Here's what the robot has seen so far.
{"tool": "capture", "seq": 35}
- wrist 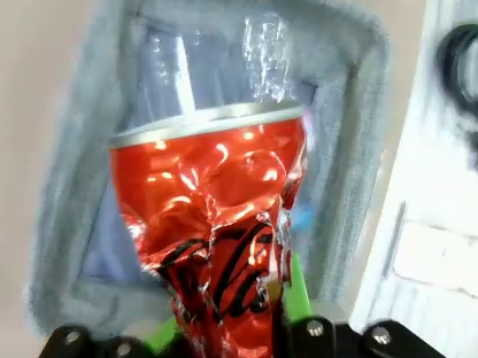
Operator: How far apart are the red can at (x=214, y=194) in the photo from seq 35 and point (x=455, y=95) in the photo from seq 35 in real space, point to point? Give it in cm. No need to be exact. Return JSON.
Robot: {"estimate_cm": 54}
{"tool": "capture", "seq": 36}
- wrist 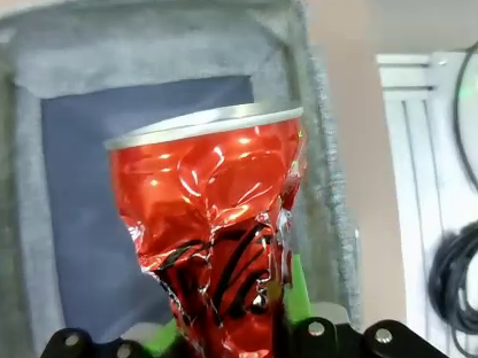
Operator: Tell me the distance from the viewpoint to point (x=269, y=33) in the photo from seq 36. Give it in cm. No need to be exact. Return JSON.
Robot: {"estimate_cm": 29}
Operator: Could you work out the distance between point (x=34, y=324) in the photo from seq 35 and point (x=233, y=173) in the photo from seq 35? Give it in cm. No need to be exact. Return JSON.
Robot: {"estimate_cm": 20}
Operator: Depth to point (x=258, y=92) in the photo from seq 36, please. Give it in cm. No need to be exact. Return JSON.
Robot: {"estimate_cm": 30}
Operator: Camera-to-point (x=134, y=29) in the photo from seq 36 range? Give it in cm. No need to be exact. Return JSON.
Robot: {"estimate_cm": 28}
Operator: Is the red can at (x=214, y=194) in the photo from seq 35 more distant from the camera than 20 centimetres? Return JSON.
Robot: {"estimate": false}
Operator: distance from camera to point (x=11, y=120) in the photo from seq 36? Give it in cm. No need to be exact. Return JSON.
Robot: {"estimate_cm": 28}
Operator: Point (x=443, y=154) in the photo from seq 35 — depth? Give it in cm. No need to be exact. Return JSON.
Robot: {"estimate_cm": 54}
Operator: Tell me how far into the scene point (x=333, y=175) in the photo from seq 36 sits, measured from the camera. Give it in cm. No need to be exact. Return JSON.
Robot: {"estimate_cm": 23}
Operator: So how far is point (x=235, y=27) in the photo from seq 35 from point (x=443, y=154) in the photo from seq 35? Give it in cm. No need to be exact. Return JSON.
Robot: {"estimate_cm": 36}
